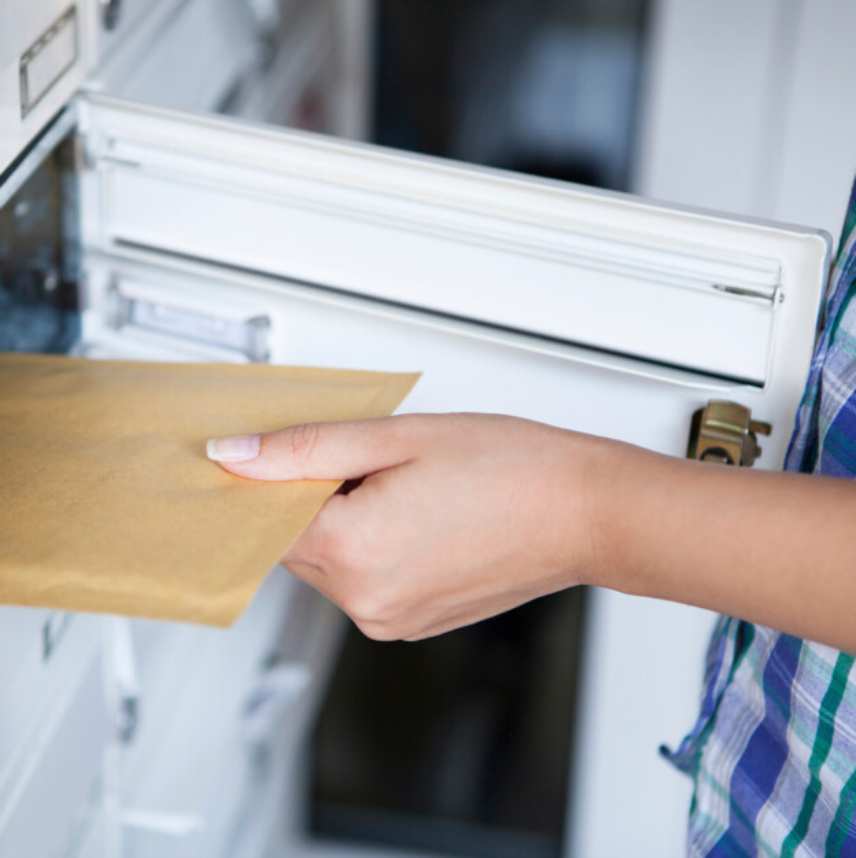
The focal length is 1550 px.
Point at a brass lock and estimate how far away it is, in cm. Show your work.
Location: (726, 434)
Endpoints: (690, 431), (768, 434)
Apparent size = √((768 - 690)² + (434 - 431)²) = 78 px
True size ≈ 3.3 cm
Distance from the camera = focal length × true size / apparent size = 1550 × 3.3 / 78 = 65.6 cm
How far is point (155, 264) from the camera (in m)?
0.730
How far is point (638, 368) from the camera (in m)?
0.659
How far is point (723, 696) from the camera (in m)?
0.708
